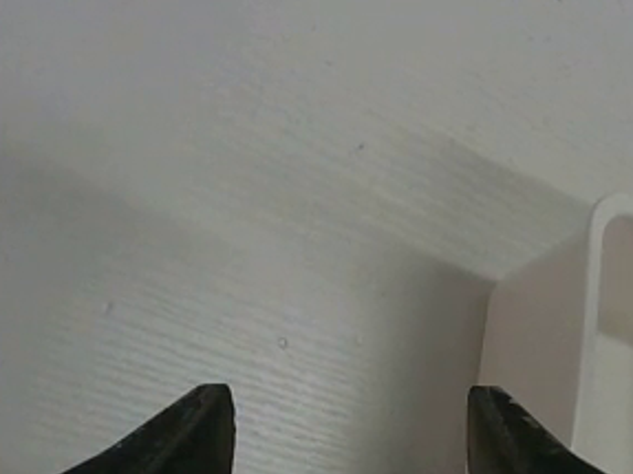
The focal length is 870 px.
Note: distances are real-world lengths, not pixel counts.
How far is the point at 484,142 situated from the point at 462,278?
5.1 cm

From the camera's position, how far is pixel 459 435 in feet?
0.838

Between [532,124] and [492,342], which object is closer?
[492,342]

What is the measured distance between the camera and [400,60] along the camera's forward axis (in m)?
0.288

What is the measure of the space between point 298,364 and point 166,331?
0.124 feet

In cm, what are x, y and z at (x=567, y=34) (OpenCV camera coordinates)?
(9.5, -7.6, 32.5)

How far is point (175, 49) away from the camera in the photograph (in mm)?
254

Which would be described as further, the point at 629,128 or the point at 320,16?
the point at 629,128

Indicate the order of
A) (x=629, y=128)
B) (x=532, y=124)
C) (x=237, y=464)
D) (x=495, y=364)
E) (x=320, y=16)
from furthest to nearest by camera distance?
(x=629, y=128) > (x=532, y=124) > (x=320, y=16) > (x=495, y=364) > (x=237, y=464)

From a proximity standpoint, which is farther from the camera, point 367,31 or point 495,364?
point 367,31

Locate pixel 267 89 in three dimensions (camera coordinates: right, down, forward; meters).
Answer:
(-0.014, -0.043, 0.263)

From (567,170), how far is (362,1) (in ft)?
0.305

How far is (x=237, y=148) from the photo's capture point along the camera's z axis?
25.3cm

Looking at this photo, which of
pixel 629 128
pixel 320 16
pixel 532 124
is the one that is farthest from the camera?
pixel 629 128

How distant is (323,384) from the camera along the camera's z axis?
0.795 ft

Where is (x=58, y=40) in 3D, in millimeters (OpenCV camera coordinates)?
(-68, -52, 240)

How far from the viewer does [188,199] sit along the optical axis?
24.2 centimetres

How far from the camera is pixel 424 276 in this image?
0.875ft

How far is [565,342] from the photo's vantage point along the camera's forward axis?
0.212 meters

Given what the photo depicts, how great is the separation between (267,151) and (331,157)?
0.068ft

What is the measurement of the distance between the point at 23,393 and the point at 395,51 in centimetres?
15.8

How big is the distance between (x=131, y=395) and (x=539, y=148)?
0.545ft

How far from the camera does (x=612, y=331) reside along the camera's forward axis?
0.285 metres
